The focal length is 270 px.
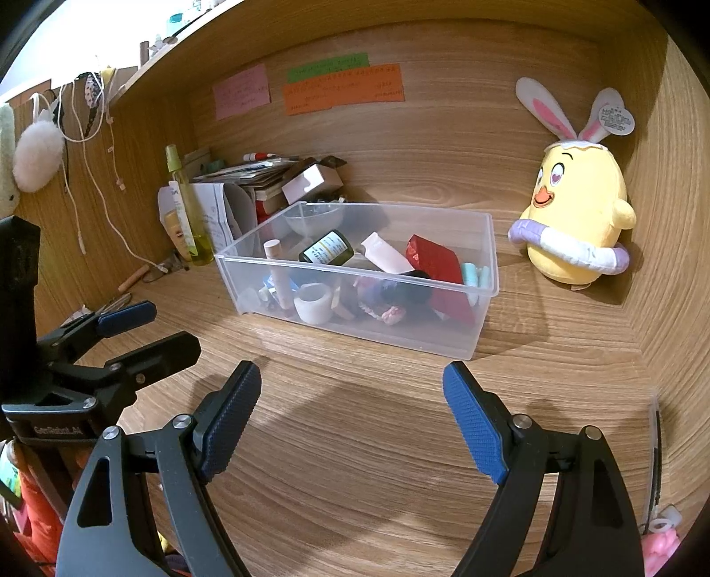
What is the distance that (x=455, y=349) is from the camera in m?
0.207

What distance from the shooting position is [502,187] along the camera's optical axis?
0.345 metres

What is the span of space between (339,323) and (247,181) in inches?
10.42

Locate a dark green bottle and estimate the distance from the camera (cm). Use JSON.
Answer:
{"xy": [326, 249], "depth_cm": 30.0}

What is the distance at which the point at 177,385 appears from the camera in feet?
0.710

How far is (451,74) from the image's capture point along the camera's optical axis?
0.900 ft

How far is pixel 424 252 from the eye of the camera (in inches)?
10.99

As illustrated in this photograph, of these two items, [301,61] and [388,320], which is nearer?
[388,320]

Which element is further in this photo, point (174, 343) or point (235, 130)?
point (235, 130)

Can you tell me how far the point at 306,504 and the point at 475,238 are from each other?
1.017 feet

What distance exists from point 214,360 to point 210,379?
0.080 ft

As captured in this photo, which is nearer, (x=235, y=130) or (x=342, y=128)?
(x=342, y=128)

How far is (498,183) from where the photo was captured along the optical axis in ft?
1.132

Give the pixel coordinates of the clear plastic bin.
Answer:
(484, 284)

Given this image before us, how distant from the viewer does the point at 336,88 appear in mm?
348

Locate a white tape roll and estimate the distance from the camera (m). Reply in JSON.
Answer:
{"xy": [313, 302], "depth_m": 0.242}

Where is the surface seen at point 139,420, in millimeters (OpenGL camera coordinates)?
(-198, -117, -180)

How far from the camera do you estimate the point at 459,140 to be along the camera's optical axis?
0.333 m

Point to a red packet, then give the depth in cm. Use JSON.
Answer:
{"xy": [433, 262], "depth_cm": 26.8}

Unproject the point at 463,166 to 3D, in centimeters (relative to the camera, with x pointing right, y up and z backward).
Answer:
(17.0, 19.2, -35.3)

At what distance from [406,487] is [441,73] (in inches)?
18.33
